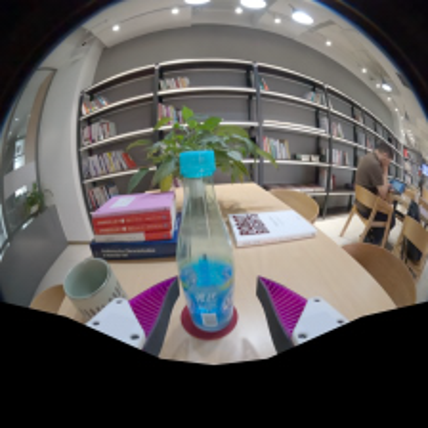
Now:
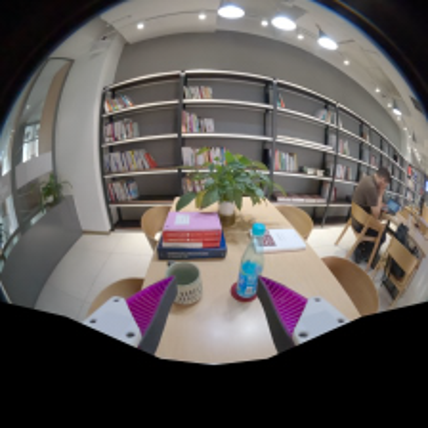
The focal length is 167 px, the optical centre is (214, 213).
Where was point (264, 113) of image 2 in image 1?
[248, 100]
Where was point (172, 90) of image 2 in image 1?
[148, 85]
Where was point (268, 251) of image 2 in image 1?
[257, 241]
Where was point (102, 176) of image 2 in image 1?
[81, 182]
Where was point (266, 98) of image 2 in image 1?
[248, 83]
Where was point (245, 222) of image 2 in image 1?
[225, 209]
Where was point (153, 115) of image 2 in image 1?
[130, 113]
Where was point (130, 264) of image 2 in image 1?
hidden
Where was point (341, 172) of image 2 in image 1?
[337, 158]
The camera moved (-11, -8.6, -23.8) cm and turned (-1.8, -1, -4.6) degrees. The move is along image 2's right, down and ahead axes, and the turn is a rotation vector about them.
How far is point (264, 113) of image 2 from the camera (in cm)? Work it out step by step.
Same point in image 1: (248, 100)
Lens distortion: too large to triangulate
Depth ≈ 188.3 cm
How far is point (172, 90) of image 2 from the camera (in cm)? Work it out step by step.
Same point in image 1: (148, 85)
Lens distortion: too large to triangulate
Depth ≈ 168.6 cm
